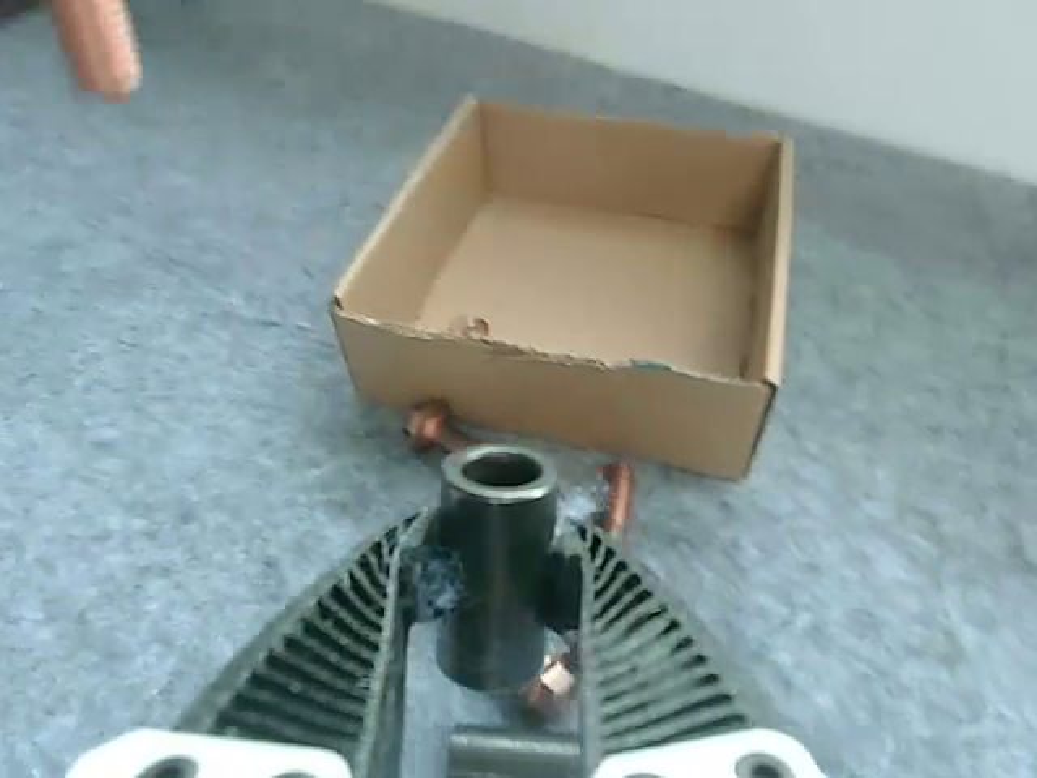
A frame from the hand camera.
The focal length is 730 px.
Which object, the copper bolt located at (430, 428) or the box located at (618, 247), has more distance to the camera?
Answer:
The box is the farther one.
